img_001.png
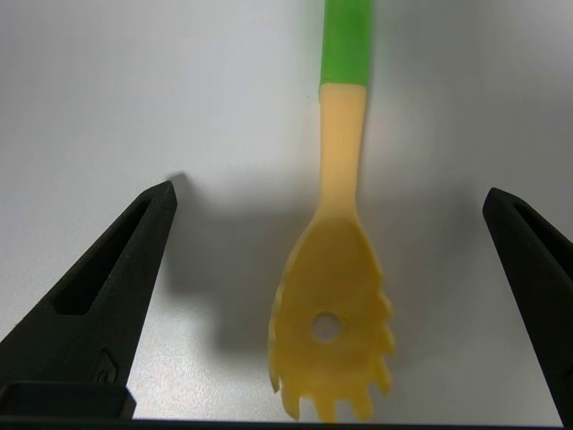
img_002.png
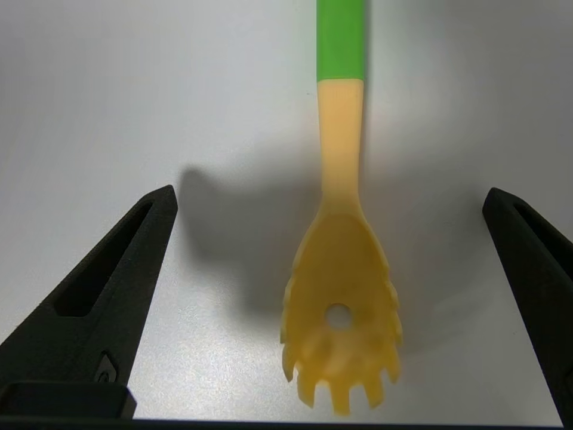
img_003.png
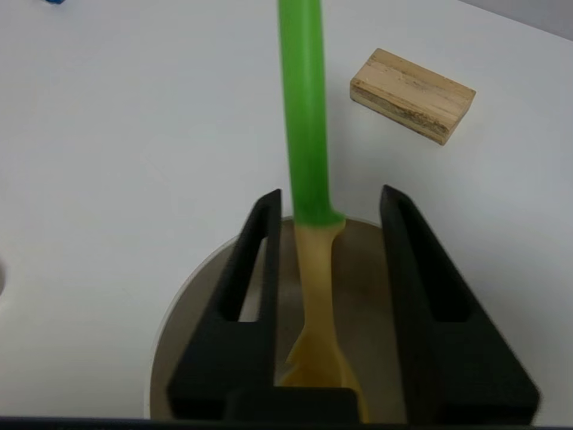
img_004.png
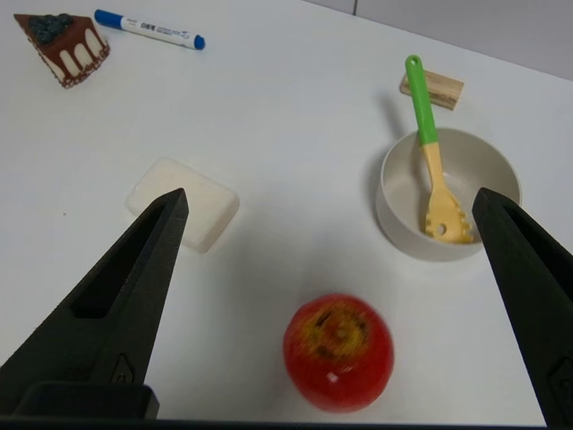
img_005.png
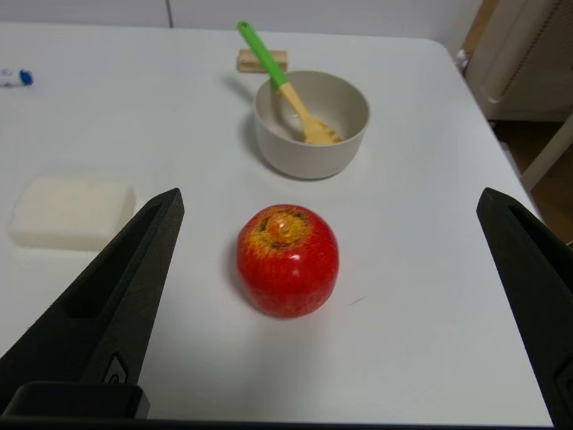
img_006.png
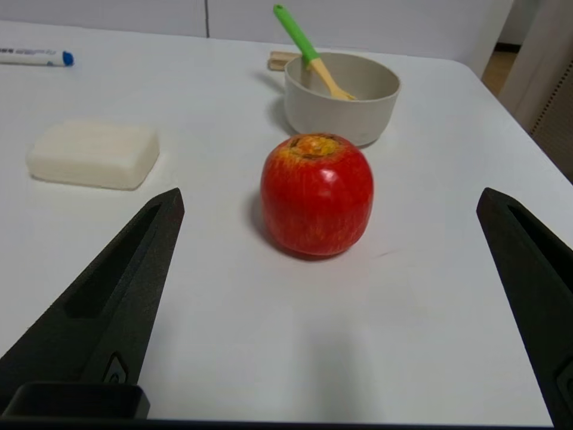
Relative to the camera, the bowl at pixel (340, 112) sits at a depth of 34.4 cm.
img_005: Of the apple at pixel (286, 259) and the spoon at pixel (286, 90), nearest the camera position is the apple.
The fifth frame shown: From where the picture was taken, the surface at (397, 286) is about 32.7 cm away.
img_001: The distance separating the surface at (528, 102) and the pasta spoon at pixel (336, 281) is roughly 10.1 cm.
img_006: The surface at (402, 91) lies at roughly 51.4 cm from the camera.
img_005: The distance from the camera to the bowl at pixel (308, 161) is 36.1 cm.
